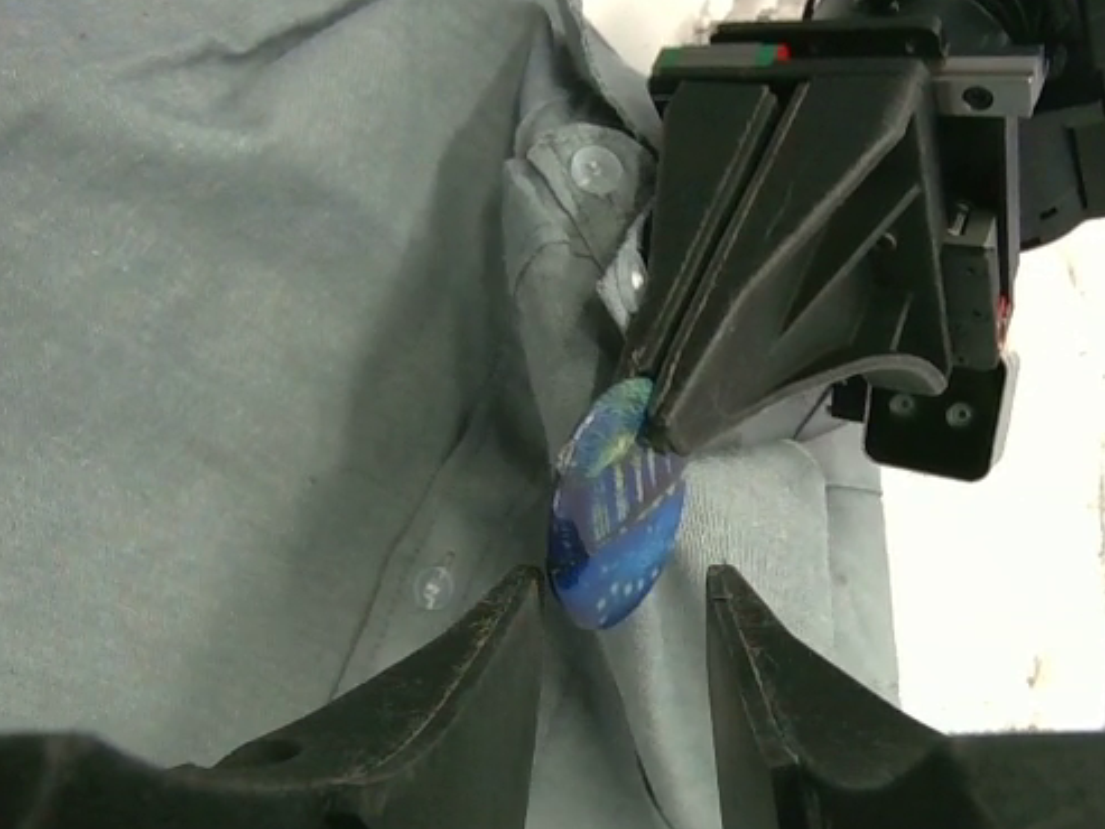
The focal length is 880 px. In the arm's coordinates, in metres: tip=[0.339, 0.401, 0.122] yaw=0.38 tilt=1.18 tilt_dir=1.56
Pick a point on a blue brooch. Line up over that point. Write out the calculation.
Blue brooch: at (619, 496)
Spot straight below the gripper: (622, 589)
Error right in the picture ≈ -0.005 m
Error up in the picture ≈ 0.015 m
Picture right, in the arm's axes = (cos(yaw), sin(yaw)) = (cos(0.38), sin(0.38)) = (0.929, 0.371)
Picture up, in the arm's axes = (-sin(yaw), cos(yaw)) = (-0.371, 0.929)
Move = error right × picture right + error up × picture up = -0.005 × (0.929, 0.371) + 0.015 × (-0.371, 0.929) = (-0.010, 0.012) m
Target = tip + move = (0.339, 0.401) + (-0.010, 0.012) = (0.329, 0.413) m
Length of the move = √((-0.010)² + 0.012²) = 0.016 m
Lined up to begin with (within 0.02 m)? 0.016 < 0.02, so yes
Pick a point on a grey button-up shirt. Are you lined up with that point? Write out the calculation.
Grey button-up shirt: at (290, 200)
Spot straight below the gripper: (622, 589)
Error right in the picture ≈ -0.030 m
Error up in the picture ≈ 0.089 m
Picture right, in the arm's axes = (cos(yaw), sin(yaw)) = (cos(0.38), sin(0.38)) = (0.929, 0.371)
Picture up, in the arm's axes = (-sin(yaw), cos(yaw)) = (-0.371, 0.929)
Move = error right × picture right + error up × picture up = -0.030 × (0.929, 0.371) + 0.089 × (-0.371, 0.929) = (-0.061, 0.072) m
Target = tip + move = (0.339, 0.401) + (-0.061, 0.072) = (0.278, 0.473) m
Length of the move = √((-0.061)² + 0.072²) = 0.094 m
Lined up (within 0.02 m)? 0.094 ≥ 0.02, so no
